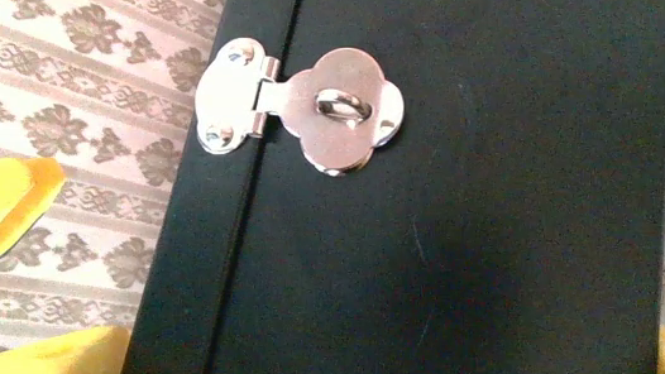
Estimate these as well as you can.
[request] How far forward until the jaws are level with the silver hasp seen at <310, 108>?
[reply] 1.2 cm
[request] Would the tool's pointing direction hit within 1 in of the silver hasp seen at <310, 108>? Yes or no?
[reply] no
